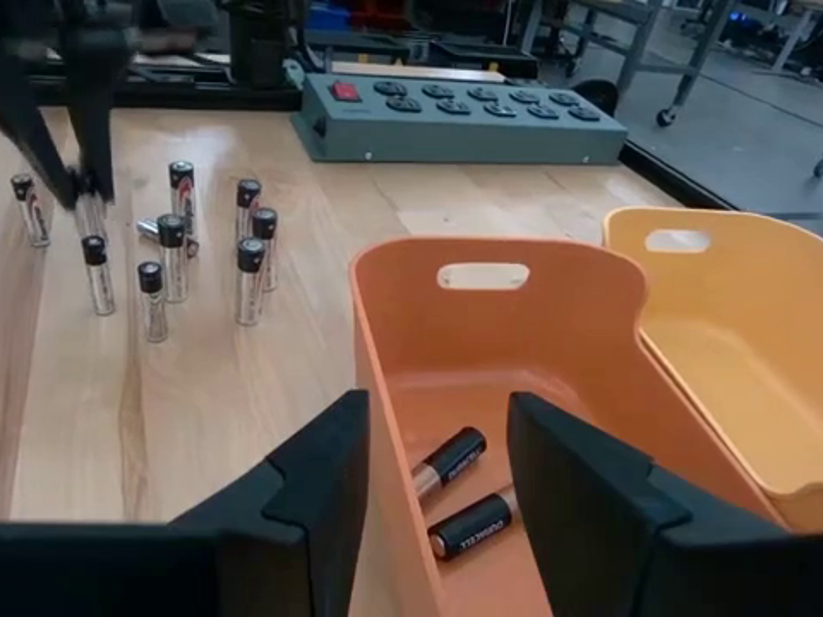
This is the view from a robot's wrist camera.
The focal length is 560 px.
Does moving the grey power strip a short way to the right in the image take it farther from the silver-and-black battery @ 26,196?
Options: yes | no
yes
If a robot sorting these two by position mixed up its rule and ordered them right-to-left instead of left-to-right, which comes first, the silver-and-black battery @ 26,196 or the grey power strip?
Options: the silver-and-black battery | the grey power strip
the grey power strip
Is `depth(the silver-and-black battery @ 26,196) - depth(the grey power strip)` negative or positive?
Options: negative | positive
negative
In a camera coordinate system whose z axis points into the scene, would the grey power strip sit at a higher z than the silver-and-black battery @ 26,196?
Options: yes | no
yes
